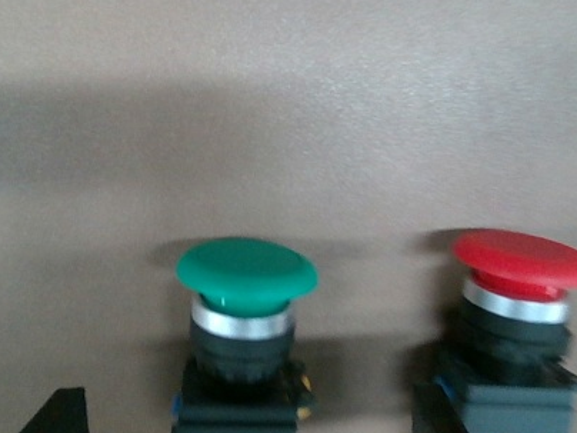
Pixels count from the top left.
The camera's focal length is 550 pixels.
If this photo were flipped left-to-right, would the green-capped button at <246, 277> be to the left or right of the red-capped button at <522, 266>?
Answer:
Right
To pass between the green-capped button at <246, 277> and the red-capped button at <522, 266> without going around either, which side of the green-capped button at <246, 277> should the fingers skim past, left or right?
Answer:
Right
